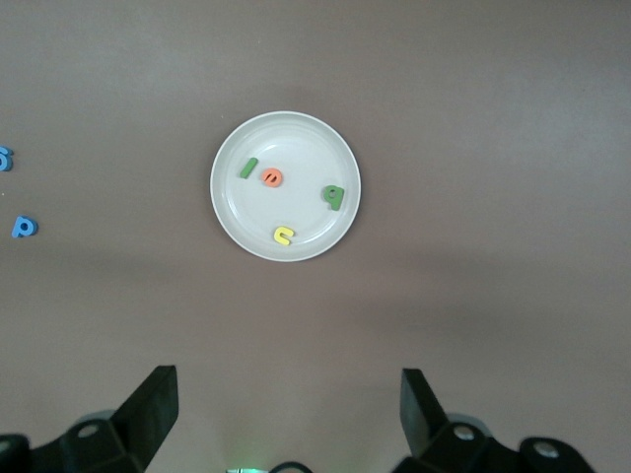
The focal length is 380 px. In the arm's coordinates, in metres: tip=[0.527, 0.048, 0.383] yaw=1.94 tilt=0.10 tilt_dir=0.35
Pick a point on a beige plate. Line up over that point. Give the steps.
Beige plate: pixel (296, 148)
Spot straight below the gripper: (307, 222)
Offset right in the image ≈ -0.014 m
Offset up in the image ≈ 0.103 m
Image right, in the arm's axes = (cos(yaw), sin(yaw)) = (cos(1.94), sin(1.94)) = (-0.361, 0.933)
Image up, in the arm's axes = (-sin(yaw), cos(yaw)) = (-0.933, -0.361)
Move = offset right × image right + offset up × image up = -0.014 × (-0.361, 0.933) + 0.103 × (-0.933, -0.361) = (-0.091, -0.050) m
Target = tip + move = (0.527, 0.048) + (-0.091, -0.050) = (0.436, -0.002) m
Distance to move = √((-0.091)² + (-0.050)²) = 0.104 m
Lined up before moving (within 0.02 m)? 0.104 ≥ 0.02, so no
